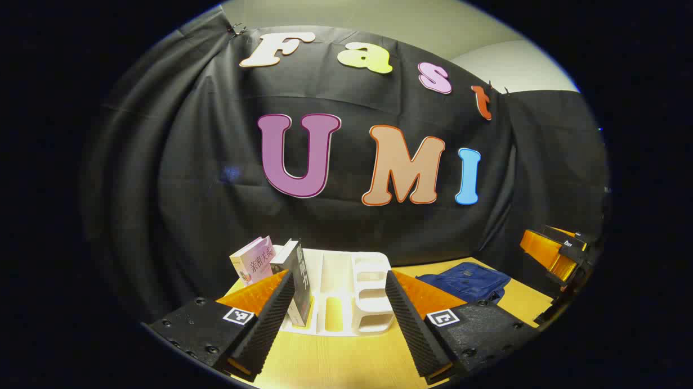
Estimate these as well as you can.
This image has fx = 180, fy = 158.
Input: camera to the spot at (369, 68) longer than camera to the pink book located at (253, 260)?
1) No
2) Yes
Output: 2)
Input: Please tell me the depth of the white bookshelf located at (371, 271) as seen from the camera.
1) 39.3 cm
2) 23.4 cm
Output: 1)
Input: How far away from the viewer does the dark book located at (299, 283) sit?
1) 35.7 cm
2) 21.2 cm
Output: 1)
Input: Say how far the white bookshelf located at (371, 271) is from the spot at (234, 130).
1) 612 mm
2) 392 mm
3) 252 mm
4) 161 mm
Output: 1)
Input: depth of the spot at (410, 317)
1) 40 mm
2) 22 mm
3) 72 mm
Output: 3)
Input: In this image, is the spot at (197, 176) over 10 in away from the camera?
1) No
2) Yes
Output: 2)
